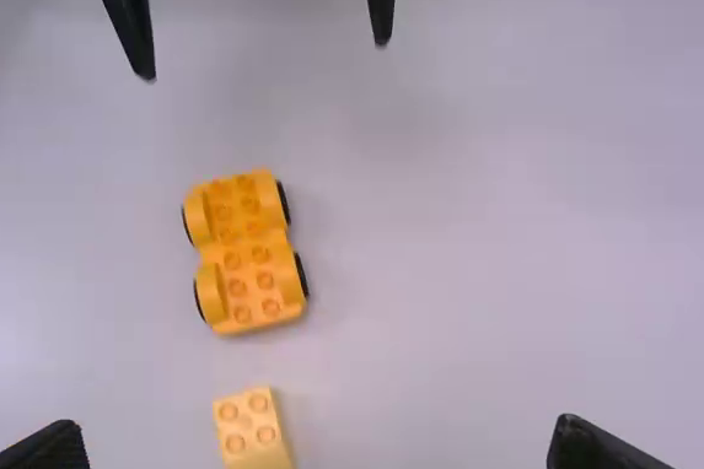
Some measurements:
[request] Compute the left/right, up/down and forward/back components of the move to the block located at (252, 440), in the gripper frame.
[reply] 1.2 inches to the left; 4.3 inches down; 4.3 inches forward
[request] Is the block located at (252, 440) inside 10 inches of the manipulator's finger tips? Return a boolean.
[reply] true
